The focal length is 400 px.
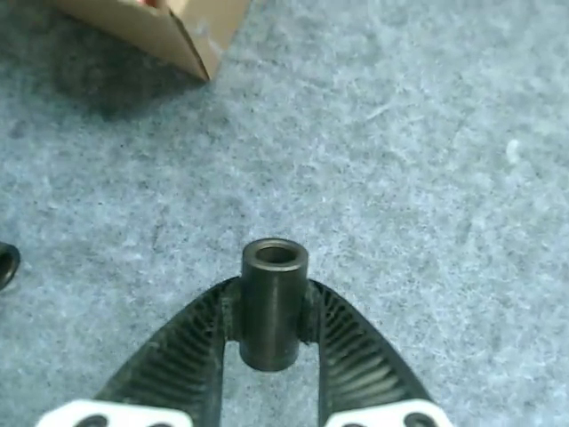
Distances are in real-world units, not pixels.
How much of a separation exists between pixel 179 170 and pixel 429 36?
10.8 cm

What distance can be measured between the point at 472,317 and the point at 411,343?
0.084ft

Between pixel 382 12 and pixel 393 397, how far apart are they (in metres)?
0.136

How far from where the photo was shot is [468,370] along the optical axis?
0.153 m

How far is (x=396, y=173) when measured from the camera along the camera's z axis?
6.01 inches

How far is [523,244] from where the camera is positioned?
0.505 ft

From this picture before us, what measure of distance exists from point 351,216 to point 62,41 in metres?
0.126

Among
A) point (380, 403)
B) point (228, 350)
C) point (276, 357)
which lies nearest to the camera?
point (380, 403)

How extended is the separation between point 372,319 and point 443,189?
57 mm

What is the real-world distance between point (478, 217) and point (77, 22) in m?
0.168

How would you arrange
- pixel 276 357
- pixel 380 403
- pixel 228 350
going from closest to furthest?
pixel 380 403 < pixel 276 357 < pixel 228 350

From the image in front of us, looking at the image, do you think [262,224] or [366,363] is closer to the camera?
[366,363]

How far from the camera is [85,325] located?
0.148 m

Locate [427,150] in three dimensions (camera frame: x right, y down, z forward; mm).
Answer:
(51, -24, 153)

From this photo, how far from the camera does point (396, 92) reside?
153 mm

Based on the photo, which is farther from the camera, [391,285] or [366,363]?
[391,285]

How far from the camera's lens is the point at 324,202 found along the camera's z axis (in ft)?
0.497

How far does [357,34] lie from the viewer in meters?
0.153

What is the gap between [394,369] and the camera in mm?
86

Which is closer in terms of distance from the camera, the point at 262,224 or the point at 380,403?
the point at 380,403

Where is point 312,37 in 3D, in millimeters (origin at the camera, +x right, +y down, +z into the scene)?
(7, -67, 153)

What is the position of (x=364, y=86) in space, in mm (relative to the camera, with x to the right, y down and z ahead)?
(27, -48, 153)

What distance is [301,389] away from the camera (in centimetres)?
15.0
